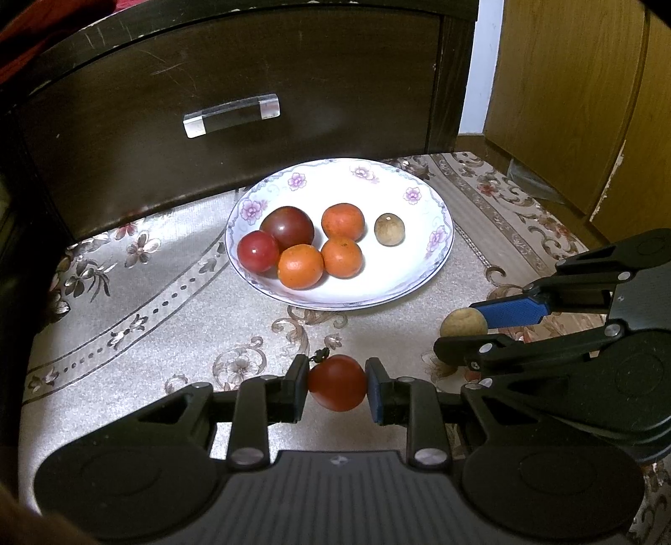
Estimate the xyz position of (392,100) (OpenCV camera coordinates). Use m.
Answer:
(0.060, -0.210, 0.295)

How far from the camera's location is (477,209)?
298mm

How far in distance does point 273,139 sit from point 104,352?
258mm

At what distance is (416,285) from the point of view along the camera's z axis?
19.4 cm

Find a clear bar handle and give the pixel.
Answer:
[231, 115]

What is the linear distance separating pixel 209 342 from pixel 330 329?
8.8 centimetres

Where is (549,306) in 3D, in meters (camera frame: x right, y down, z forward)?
(0.112, 0.008, 0.139)

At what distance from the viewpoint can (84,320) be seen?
216 mm

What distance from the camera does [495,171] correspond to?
34.8 cm

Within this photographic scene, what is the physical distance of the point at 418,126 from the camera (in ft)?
1.083

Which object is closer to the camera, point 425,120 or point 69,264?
point 69,264

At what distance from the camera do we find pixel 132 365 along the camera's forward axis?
19.4 cm

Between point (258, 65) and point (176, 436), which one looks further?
point (258, 65)

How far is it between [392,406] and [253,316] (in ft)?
0.488

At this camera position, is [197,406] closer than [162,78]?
Yes

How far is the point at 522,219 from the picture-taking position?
28.8 centimetres

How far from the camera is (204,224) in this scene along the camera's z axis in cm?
28.7

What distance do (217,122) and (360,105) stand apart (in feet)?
0.492

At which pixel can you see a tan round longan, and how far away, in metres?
[463, 323], 0.170 metres

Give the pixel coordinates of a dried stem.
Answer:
[321, 355]
